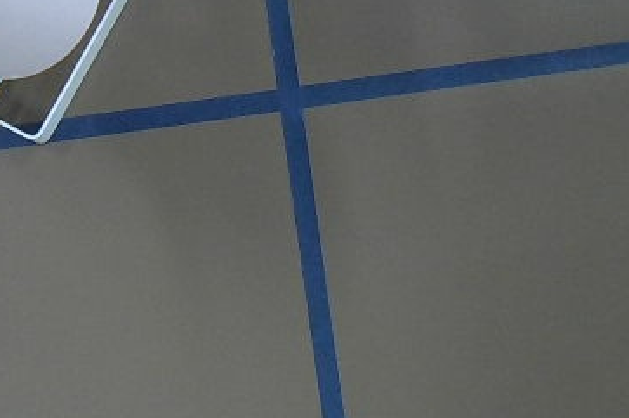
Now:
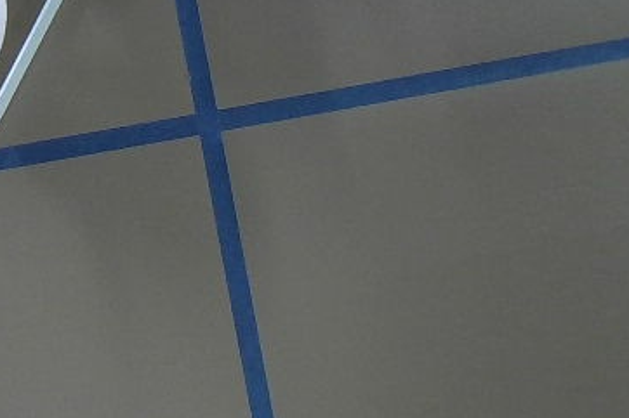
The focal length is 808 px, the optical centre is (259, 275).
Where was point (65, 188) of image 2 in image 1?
[140, 160]
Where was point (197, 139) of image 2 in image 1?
[277, 115]
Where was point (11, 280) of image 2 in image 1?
[82, 251]
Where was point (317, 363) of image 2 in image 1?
[389, 350]
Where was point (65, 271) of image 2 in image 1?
[137, 245]
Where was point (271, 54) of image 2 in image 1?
[358, 30]
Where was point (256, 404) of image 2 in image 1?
[324, 390]
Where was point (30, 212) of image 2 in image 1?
[104, 183]
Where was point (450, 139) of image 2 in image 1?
[539, 126]
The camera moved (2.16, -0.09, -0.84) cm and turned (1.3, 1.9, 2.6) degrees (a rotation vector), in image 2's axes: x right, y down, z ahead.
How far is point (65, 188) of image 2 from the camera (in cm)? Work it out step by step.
Match in image 1: (140, 160)
Lens distortion: small
Corrected for the turn = (140, 160) rotated by (-1.3, -1.9, -2.6) degrees = (108, 184)
Shift in x = 108 − 65 = 43 px
Pixels from centre = 108 − 259 = -151 px
Depth = (focal length × move right − pixels from centre × move ahead) ÷ shift = (808 × 2.16 − (-151) × (-0.84)) ÷ 43 = (1745.28 − 126.84) ÷ 43 = 1618.44 ÷ 43 = 37.6 cm
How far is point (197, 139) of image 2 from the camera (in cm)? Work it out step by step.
Match in image 1: (277, 115)
Lens distortion: small
Corrected for the turn = (277, 115) rotated by (-1.3, -1.9, -2.6) degrees = (243, 134)
Shift in x = 243 − 197 = 46 px
Pixels from centre = 243 − 259 = -16 px
Depth = (focal length × move right − pixels from centre × move ahead) ÷ shift = (808 × 2.16 − (-16) × (-0.84)) ÷ 46 = (1745.28 − 13.44) ÷ 46 = 1731.84 ÷ 46 = 37.6 cm
